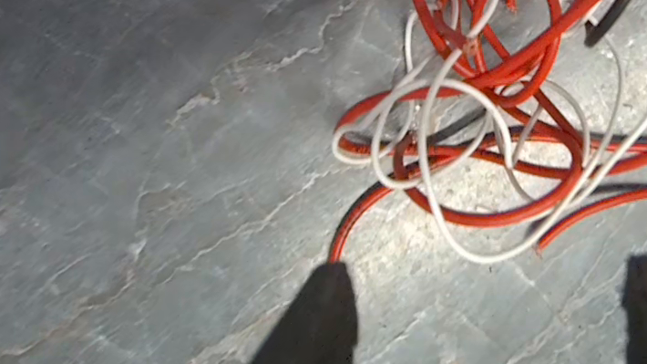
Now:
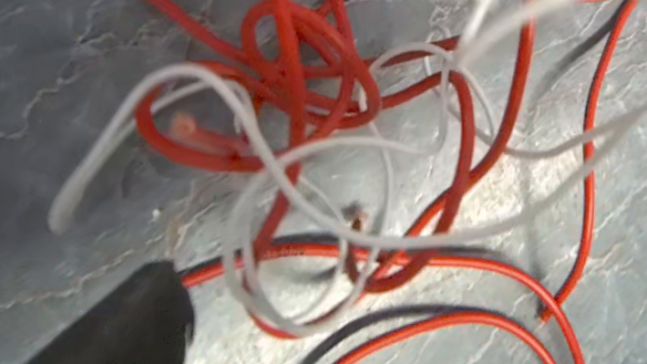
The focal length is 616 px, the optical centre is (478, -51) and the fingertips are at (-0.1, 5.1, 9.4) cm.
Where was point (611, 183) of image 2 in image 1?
out of view
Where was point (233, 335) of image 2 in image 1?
[480, 201]
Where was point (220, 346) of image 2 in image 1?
[471, 208]
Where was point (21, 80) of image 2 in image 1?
[315, 8]
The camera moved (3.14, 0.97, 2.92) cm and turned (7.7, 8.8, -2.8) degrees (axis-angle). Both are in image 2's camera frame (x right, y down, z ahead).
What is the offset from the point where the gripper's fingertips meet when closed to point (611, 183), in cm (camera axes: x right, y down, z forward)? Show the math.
Match in image 1: out of view, so can't triangulate
Depth by eye ≈ 22.0 cm
Right of the camera ≈ 4.7 cm
Down from the camera ≈ 7.8 cm
Offset = (right, down, depth) − fingertips = (4.7, 7.8, 22.0) − (-0.1, 5.1, 9.4) = (4.8, 2.7, 12.6) cm
Between the fingers? no
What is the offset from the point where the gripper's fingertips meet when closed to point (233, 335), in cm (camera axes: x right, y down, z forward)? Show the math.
Match in image 1: (480, 201)
Lens distortion: small
With the camera's turn undone = (480, 201) rotated by (-7.7, -8.8, 2.8) degrees = (366, 306)
Parallax in x = 366 − 233 = 133 px
Pixels from centre = 366 − 478 = -112 px
Depth = (focal length × move right − pixels from centre × move ahead) / parallax = (616 × 3.14 − (-112) × 2.92) / 133 = (1934.24 − (-327.04)) / 133 = 2261.28 / 133 = 17.0 cm
Right of the camera ≈ -6.8 cm
Down from the camera ≈ 10.0 cm
Offset = (right, down, depth) − fingertips = (-6.8, 10.0, 17.0) − (-0.1, 5.1, 9.4) = (-6.7, 4.9, 7.6) cm
Between the fingers? no
